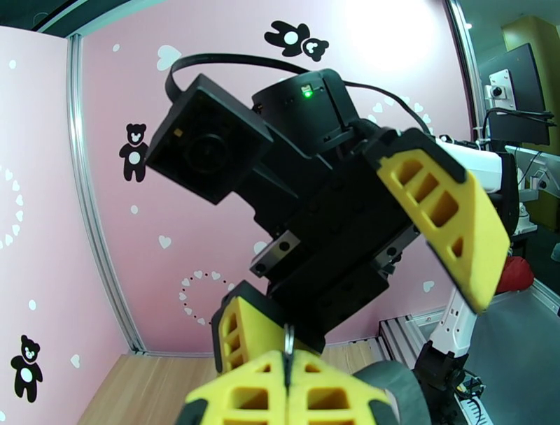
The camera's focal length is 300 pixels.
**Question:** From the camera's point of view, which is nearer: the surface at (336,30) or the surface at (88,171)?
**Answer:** surface at (336,30)

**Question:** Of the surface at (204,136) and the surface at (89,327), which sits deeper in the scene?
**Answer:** surface at (89,327)

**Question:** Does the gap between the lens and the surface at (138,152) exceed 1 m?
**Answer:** No

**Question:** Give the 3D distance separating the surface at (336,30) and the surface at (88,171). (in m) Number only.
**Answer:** 0.733

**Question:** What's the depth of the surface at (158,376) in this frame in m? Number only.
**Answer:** 0.601

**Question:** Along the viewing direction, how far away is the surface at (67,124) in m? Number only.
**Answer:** 0.604

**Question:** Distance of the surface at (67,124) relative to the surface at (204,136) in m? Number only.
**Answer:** 0.807

